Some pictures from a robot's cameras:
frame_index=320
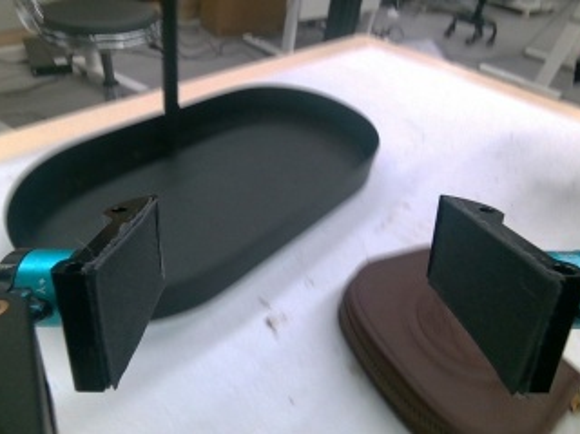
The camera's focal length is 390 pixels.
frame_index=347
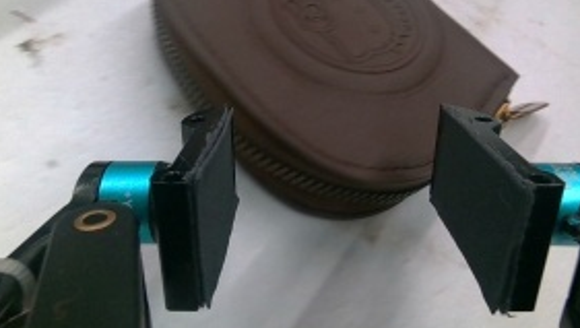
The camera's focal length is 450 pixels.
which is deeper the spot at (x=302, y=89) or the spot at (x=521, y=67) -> I think the spot at (x=521, y=67).
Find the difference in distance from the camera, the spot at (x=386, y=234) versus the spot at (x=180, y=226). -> Something like 0.057 meters.
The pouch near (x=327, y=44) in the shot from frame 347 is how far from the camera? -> Roughly 0.126 meters from the viewpoint.
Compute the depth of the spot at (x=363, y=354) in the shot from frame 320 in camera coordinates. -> The depth is 0.200 meters.
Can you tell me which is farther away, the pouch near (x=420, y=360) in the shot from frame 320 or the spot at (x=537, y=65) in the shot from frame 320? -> The spot at (x=537, y=65) in the shot from frame 320 is the farther one.
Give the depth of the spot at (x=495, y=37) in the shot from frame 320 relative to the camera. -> Somewhere near 3.194 meters.
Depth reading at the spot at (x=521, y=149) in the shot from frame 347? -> The depth is 0.157 meters.
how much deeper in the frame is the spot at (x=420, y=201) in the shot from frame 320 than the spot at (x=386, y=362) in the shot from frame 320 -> by 0.144 meters
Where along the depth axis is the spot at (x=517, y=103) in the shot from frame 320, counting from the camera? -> 0.522 meters.
